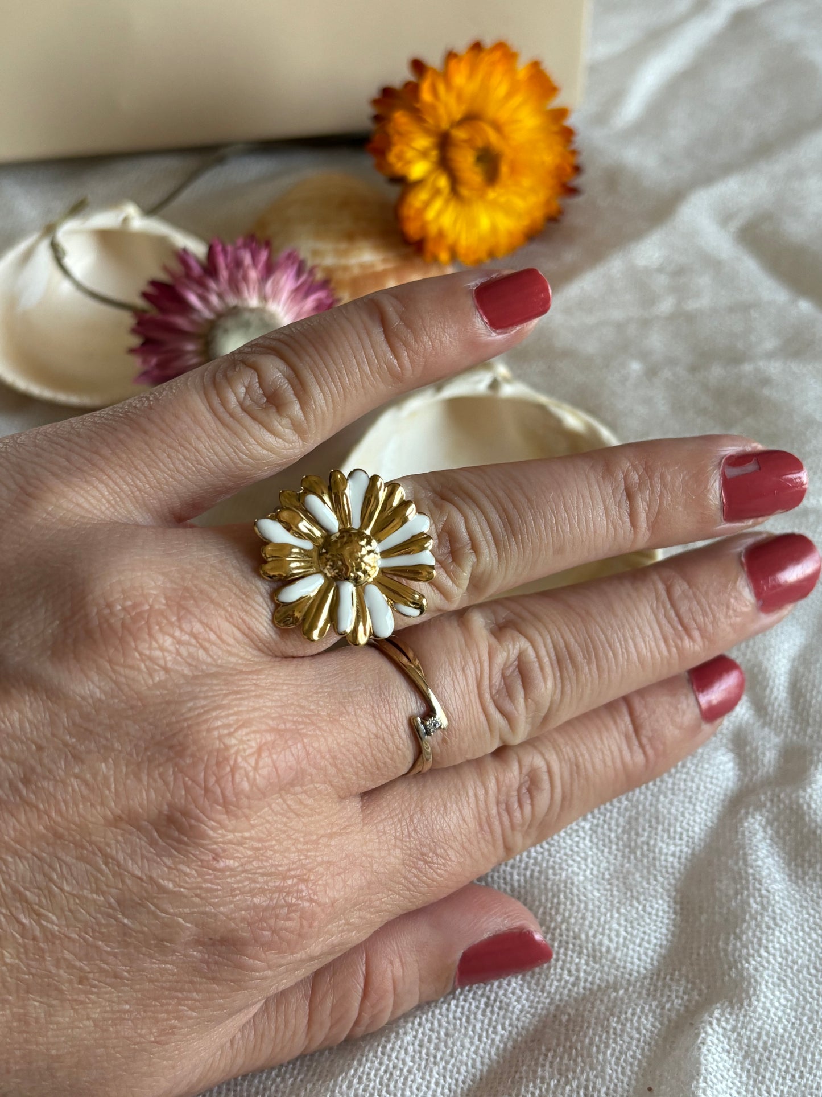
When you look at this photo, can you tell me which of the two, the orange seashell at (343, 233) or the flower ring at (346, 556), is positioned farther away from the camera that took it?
Probably the orange seashell.
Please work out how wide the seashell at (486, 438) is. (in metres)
0.053 m, roughly.
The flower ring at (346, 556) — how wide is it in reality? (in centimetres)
2.3 cm, roughly.
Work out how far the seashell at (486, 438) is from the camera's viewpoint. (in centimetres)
Close to 27.0 cm.
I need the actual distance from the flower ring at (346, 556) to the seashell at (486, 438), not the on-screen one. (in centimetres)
My estimate is 7.0 cm.
